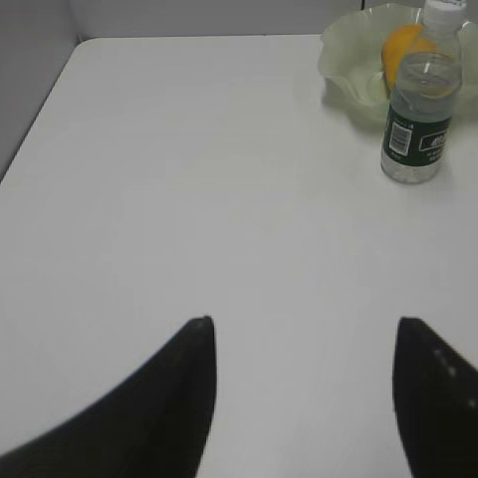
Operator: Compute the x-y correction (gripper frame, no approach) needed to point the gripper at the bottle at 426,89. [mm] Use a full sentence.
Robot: To line the gripper up with the bottle at 426,89 in its own frame, it should move 107 millimetres right and 32 millimetres up.
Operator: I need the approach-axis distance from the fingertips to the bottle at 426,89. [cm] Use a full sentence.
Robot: In the gripper's forward direction, the gap from the tips to the bottle at 426,89 measures 32.5 centimetres.
